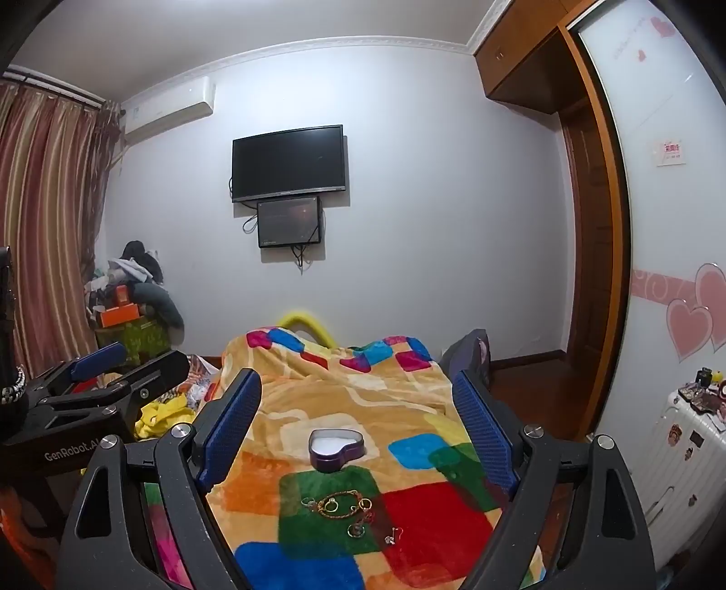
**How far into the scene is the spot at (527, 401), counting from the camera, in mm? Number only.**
1424

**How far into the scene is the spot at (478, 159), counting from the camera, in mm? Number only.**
1596

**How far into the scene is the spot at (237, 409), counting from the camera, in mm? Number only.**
104

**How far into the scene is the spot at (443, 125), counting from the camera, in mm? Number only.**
1552

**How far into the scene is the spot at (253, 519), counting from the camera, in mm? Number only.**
270

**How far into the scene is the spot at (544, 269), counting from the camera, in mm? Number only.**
1741

